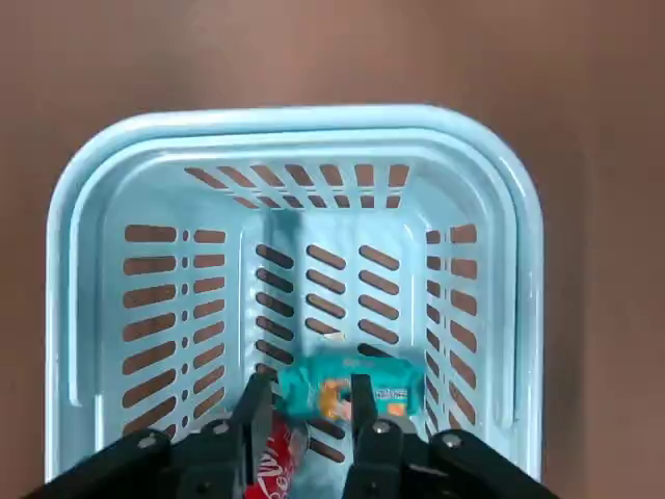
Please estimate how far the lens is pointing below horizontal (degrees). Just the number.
83
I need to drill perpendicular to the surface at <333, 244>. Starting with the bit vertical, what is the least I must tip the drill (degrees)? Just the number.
1
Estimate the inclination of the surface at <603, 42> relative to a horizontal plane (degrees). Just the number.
0
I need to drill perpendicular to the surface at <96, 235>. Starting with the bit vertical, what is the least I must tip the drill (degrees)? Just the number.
77
